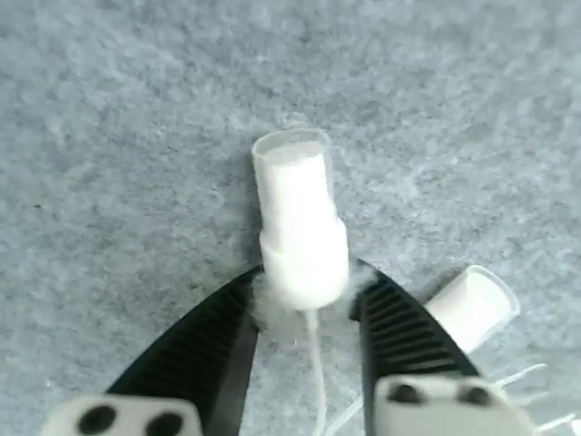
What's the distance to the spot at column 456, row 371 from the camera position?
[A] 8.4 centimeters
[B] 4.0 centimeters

[A] 8.4 centimeters

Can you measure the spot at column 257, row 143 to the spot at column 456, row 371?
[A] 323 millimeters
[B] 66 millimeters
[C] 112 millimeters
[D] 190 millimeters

[B] 66 millimeters

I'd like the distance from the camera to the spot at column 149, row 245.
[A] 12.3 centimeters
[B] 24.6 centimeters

[A] 12.3 centimeters

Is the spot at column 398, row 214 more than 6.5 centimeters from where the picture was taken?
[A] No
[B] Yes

[B] Yes

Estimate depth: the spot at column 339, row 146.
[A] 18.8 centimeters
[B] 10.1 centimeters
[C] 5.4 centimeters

[B] 10.1 centimeters

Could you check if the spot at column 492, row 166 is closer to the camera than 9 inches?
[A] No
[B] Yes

[B] Yes

